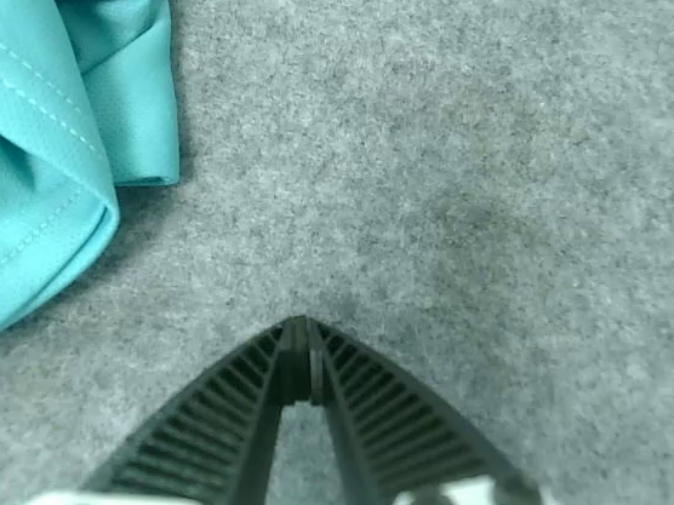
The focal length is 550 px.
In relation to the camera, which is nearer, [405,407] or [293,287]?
[405,407]

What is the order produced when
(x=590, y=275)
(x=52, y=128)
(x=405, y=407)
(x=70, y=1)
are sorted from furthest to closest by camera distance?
(x=590, y=275), (x=70, y=1), (x=52, y=128), (x=405, y=407)

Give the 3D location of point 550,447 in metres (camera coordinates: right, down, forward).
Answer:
(0.061, 0.056, 0.158)

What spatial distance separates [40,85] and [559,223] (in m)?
0.149

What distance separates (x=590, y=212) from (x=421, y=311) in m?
0.066

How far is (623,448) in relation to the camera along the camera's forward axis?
160mm

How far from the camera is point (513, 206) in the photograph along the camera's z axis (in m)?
0.173

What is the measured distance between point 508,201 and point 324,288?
2.58 inches

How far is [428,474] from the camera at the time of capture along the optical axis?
82 mm

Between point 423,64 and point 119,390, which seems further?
point 423,64

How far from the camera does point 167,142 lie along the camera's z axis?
152 millimetres

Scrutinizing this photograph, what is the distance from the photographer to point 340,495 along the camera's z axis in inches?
5.73

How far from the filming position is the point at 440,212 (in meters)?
0.169

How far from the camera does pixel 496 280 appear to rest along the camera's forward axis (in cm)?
16.7

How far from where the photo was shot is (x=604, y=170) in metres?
0.180

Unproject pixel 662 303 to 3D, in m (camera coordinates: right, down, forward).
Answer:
(0.102, 0.016, 0.172)

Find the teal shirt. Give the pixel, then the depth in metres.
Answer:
(39, 105), 0.124 metres

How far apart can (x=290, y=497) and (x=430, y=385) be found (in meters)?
0.048
